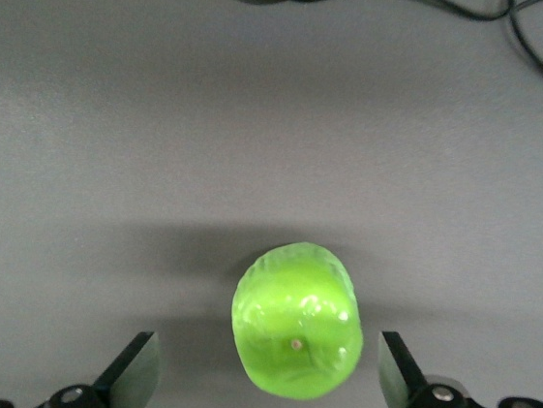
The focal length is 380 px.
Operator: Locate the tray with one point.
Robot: The camera can't see the tray from here.
Operator: how far away is the spot at (x=13, y=358) from the camera in this shot
Tell me briefly.
Robot: Close to 24.1 cm.
